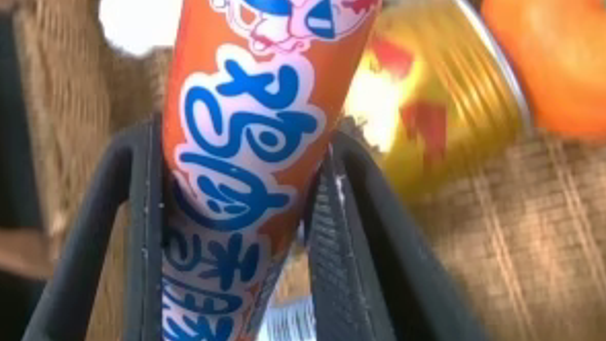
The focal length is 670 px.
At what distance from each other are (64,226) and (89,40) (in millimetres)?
105

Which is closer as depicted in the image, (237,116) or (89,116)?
(237,116)

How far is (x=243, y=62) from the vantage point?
0.095 meters

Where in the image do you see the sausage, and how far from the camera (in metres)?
[272, 46], 0.093 metres

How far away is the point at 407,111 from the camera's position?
21.5cm

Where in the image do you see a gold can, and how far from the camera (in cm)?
(442, 87), 21.7 cm

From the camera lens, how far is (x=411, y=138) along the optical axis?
0.215m

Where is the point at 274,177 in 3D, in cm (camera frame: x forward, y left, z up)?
(10.8, 0.5, -0.1)

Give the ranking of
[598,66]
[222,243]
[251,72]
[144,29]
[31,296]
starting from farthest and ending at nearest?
[31,296], [144,29], [598,66], [222,243], [251,72]

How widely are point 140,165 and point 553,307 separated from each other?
206mm

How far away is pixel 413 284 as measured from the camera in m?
0.096

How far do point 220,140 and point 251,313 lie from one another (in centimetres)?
4.5

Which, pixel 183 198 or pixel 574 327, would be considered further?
pixel 574 327

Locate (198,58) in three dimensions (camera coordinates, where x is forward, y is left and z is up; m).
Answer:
(0.099, 0.016, 0.017)

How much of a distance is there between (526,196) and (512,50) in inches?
2.70

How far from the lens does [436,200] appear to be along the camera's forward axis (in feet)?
0.927

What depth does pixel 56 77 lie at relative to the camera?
0.859 ft

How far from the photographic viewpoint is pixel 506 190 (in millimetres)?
277

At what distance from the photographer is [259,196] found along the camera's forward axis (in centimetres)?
11.0
